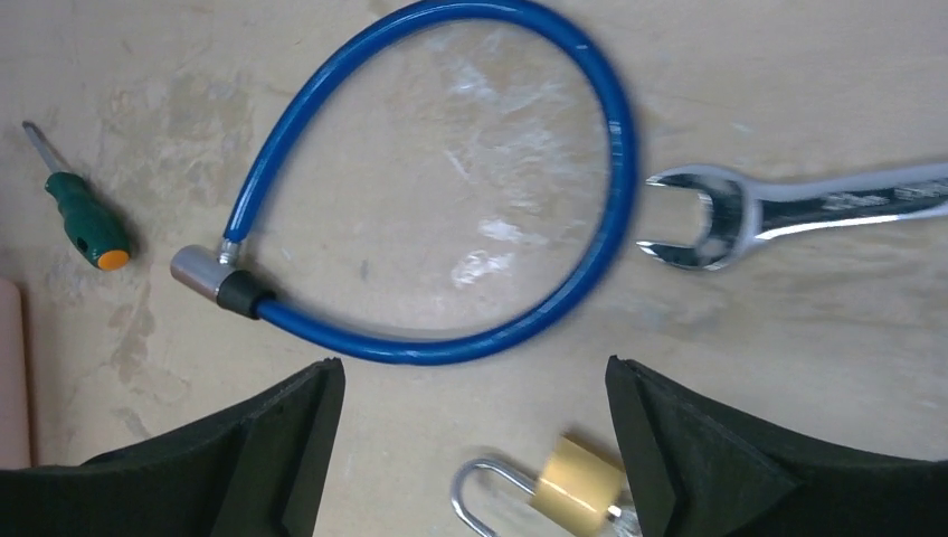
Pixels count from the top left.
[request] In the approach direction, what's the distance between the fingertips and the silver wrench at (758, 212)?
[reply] around 60mm
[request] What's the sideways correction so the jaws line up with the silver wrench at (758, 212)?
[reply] right 107mm
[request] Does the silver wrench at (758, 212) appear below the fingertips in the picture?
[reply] no
